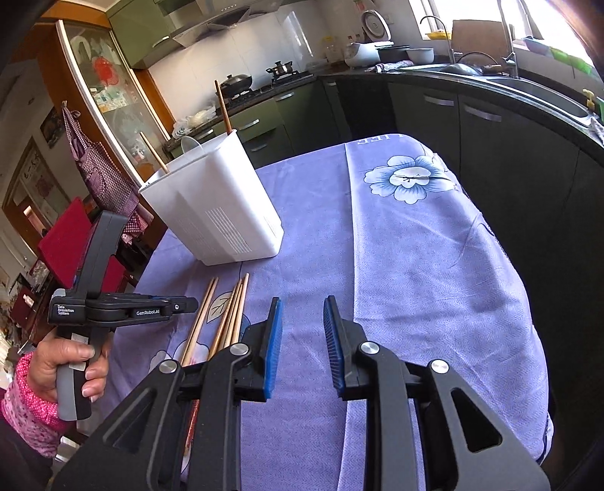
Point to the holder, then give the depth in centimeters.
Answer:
(215, 211), 24.9 centimeters

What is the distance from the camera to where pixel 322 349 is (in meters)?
0.197

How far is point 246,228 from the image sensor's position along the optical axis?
265 millimetres

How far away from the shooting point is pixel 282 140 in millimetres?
1673

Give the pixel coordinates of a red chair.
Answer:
[63,241]

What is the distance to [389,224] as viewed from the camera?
0.885 feet

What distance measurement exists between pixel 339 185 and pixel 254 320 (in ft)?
0.809

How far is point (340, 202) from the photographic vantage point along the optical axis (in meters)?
0.333

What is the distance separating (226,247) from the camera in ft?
0.974

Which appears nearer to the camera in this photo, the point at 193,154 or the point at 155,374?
the point at 155,374

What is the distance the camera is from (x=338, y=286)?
0.778ft

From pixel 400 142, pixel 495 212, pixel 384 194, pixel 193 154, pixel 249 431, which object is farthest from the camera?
pixel 495 212

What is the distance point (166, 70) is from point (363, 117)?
1.873 meters

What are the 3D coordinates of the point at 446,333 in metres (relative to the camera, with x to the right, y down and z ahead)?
(0.125, 0.072, 0.161)

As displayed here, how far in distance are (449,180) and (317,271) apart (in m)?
0.234

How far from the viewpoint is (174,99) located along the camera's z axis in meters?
1.629

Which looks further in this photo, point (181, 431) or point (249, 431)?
point (249, 431)

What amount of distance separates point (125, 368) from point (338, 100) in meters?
1.709

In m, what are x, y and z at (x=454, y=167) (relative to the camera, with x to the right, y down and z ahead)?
(0.551, -0.290, 0.657)

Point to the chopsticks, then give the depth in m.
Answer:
(227, 317), 0.259 m
